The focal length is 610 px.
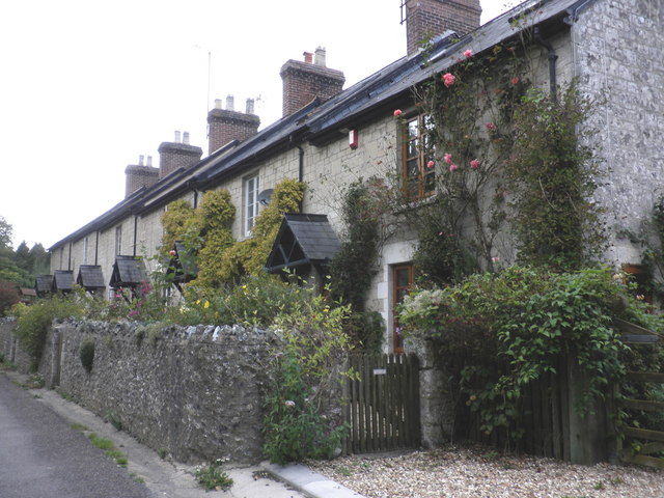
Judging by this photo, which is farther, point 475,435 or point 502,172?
point 502,172

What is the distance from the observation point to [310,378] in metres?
6.56

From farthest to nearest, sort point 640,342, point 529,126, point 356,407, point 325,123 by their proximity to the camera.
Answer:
point 325,123
point 529,126
point 356,407
point 640,342

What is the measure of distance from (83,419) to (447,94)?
8.04m

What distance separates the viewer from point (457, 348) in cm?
700

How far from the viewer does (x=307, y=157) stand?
1384 centimetres

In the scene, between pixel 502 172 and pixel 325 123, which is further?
pixel 325 123

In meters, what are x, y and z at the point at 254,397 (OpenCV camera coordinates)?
(-0.82, 1.57, 6.42)

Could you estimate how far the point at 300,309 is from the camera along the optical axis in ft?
23.9

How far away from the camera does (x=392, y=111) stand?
450 inches

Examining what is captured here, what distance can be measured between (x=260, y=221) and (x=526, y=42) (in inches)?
290

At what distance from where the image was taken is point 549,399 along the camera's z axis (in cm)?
639

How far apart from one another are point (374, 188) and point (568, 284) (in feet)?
19.0

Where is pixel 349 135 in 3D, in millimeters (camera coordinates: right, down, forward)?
(351, -2330, 12469)

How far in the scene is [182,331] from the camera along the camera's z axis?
7141 mm

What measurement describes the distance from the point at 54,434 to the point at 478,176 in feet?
24.0

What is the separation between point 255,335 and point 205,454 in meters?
1.35

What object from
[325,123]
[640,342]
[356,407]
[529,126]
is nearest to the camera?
[640,342]

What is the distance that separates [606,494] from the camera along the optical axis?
509 cm

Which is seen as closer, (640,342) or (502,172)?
(640,342)

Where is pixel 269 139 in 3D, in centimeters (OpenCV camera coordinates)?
(-178, -310, 1720)

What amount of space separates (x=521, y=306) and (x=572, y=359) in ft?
2.31

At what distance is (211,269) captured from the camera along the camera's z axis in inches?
642
